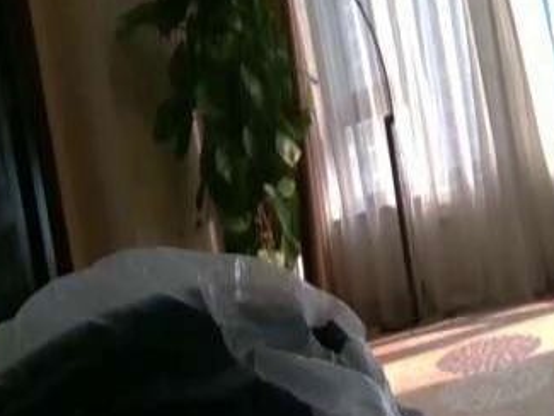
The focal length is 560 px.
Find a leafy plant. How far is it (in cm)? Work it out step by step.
Pixel: (203, 4)
Edges: (159, 110), (291, 63)
Size in the image = √((291 − 159)² + (110 − 63)²) = 140 px
Actual size ≈ 59.8 cm
Depth = focal length × actual size / size in the image = 560 × 59.8 / 140 = 239.2 cm
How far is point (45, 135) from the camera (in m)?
2.564
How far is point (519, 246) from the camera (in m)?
2.528
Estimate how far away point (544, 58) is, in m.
2.537
